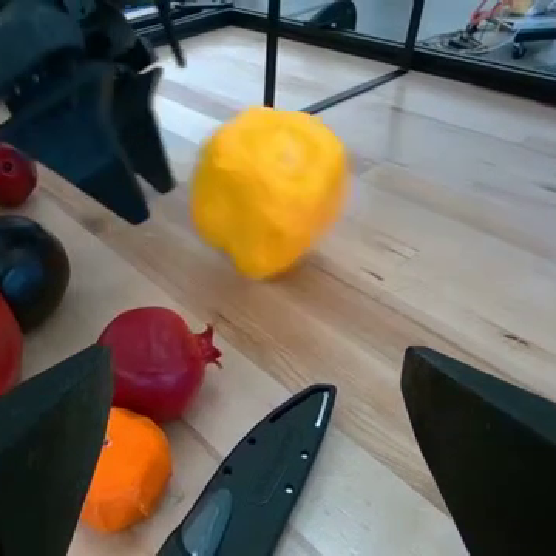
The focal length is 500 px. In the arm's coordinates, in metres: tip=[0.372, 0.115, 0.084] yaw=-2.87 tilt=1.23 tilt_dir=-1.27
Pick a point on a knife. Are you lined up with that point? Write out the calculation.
Knife: at (233, 524)
Where the gripper would land if lowered straight down: (264, 535)
Error right in the picture ~ -0.009 m
Error up in the picture ~ 0.004 m
Picture right, in the arm's axes = (cos(yaw), sin(yaw)) = (cos(-2.87), sin(-2.87)) = (-0.963, -0.268)
Picture up, in the arm's axes = (-sin(yaw), cos(yaw)) = (0.268, -0.963)
Move = error right * picture right + error up * picture up = -0.009 * (-0.963, -0.268) + 0.004 * (0.268, -0.963) = (0.010, -0.001) m
New position = tip + move = (0.372, 0.115) + (0.010, -0.001) = (0.382, 0.114) m
Length of the move = sqrt(0.010**2 + (-0.001)**2) = 0.010 m
Lined up (within 0.02 m)? 0.010 < 0.02, so yes
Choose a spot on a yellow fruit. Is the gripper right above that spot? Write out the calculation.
Yellow fruit: at (271, 172)
Where the gripper would land if lowered straight down: (264, 535)
Error right in the picture ~ 0.014 m
Error up in the picture ~ 0.136 m
Picture right, in the arm's axes = (cos(yaw), sin(yaw)) = (cos(-2.87), sin(-2.87)) = (-0.963, -0.268)
Picture up, in the arm's axes = (-sin(yaw), cos(yaw)) = (0.268, -0.963)
Move = error right * picture right + error up * picture up = 0.014 * (-0.963, -0.268) + 0.136 * (0.268, -0.963) = (0.023, -0.135) m
New position = tip + move = (0.372, 0.115) + (0.023, -0.135) = (0.395, -0.020) m
Length of the move = sqrt(0.023**2 + (-0.135)**2) = 0.137 m
Lined up (within 0.02 m)? 0.137 >= 0.02, so no
